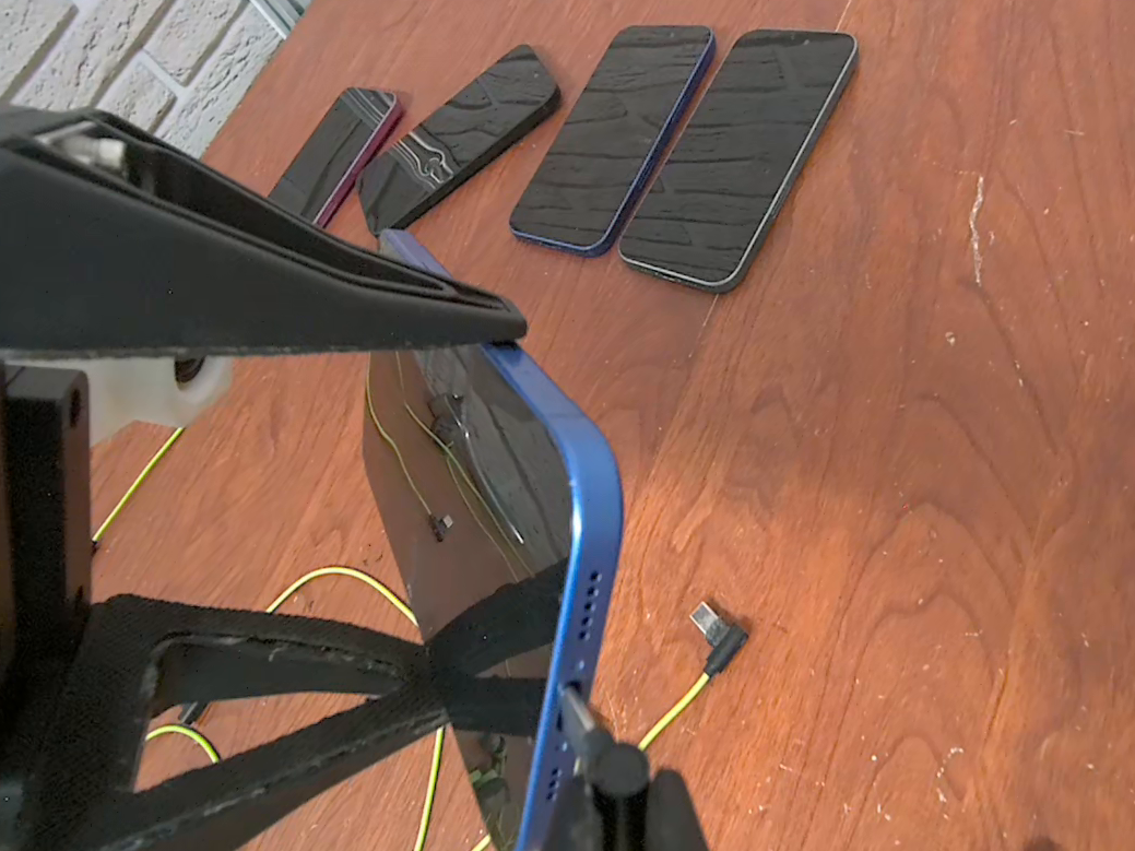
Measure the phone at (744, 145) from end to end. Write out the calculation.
True size ≈ 14.9 cm
Opposite edges: (669, 279), (809, 32)
Apparent size = √((809 − 669)² + (279 − 32)²) = 284 px
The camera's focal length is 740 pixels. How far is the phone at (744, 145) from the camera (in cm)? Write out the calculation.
Distance = focal length × true size ÷ apparent size = 740 × 14.9 ÷ 284 = 38.8 cm
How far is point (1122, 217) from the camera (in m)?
0.28
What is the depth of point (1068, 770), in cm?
21.3
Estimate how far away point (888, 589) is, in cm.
25.4
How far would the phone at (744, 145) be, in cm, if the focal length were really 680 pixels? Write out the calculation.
Distance = focal length × true size ÷ apparent size = 680 × 14.9 ÷ 284 = 35.7 cm
